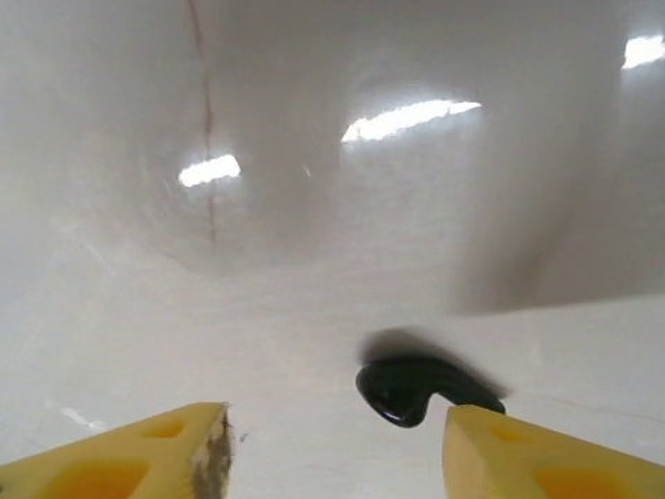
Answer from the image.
The range from the camera to the spot at pixel (439, 100) is 71 millimeters.
The spot at pixel (118, 69) is at a depth of 75 millimeters.
Along the camera's viewing axis, the spot at pixel (599, 273) is 89 millimeters out.
Seen from the camera, the spot at pixel (160, 43) lies at a depth of 71 millimeters.
Between the spot at pixel (270, 419) and the spot at pixel (633, 344), the one closer to the camera is the spot at pixel (633, 344).
Along the camera's viewing axis, the spot at pixel (22, 24) is 72 millimeters out.
Measured in 3D, the distance from the spot at pixel (599, 273) to the spot at pixel (270, 419) is 92 millimeters.
